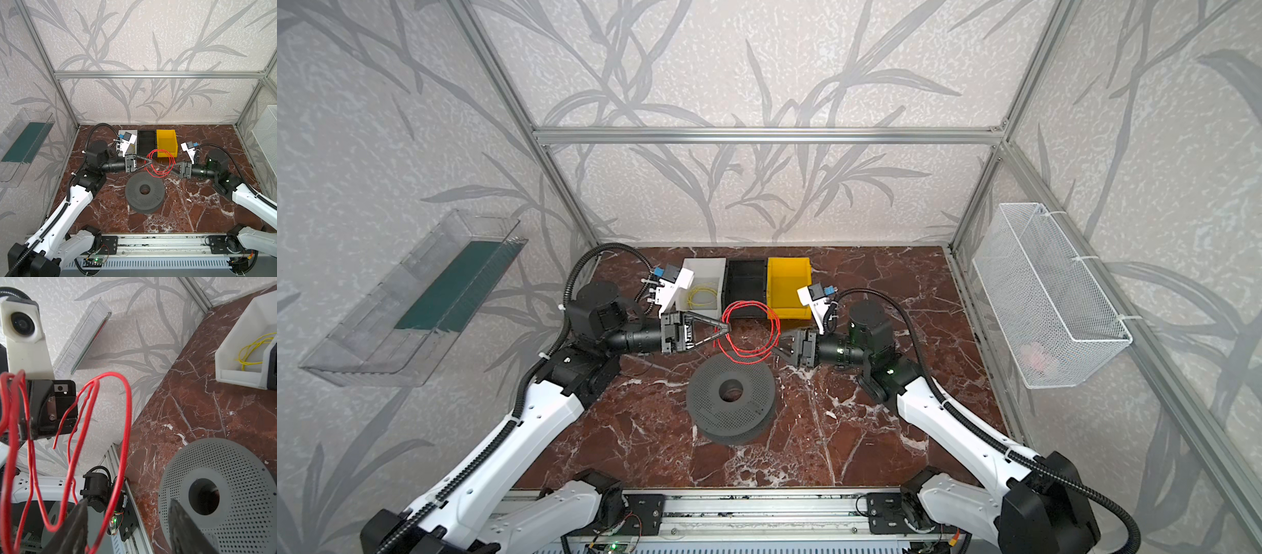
move to the white bin seen at (245, 377) in tool frame (centimetres; count right and down and forward as positive):
25.9, -0.8, 26.5
